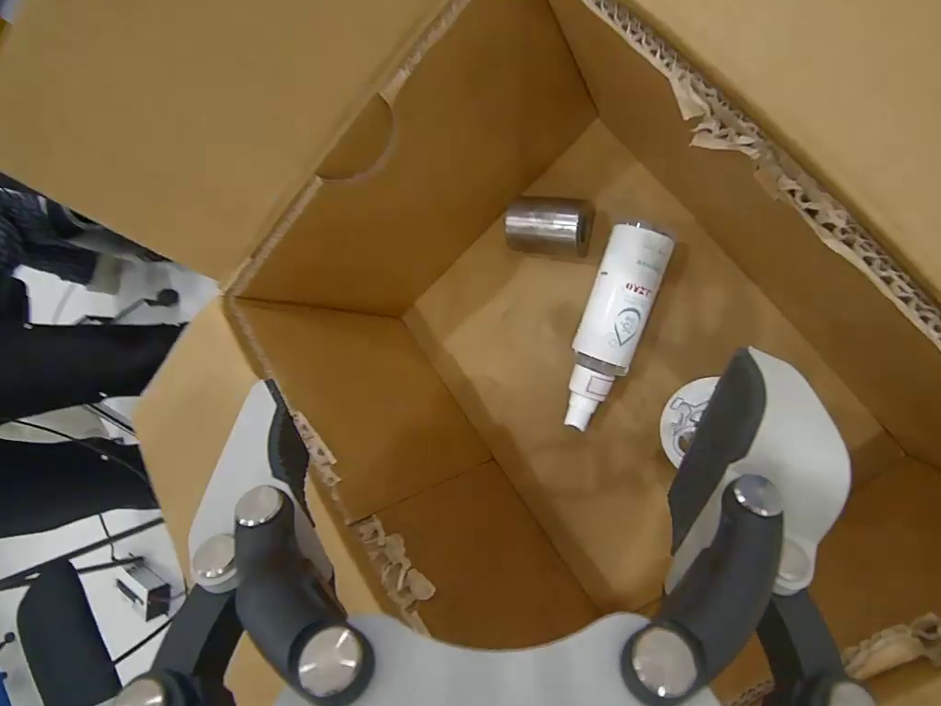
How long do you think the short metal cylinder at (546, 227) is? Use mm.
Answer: 61 mm.
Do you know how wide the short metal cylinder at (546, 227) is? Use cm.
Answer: 3.8 cm.
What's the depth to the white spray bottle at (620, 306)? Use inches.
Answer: 10.6 in.
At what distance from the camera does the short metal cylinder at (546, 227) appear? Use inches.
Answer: 11.8 in.
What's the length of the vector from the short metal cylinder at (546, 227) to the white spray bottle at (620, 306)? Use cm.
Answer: 7.6 cm.
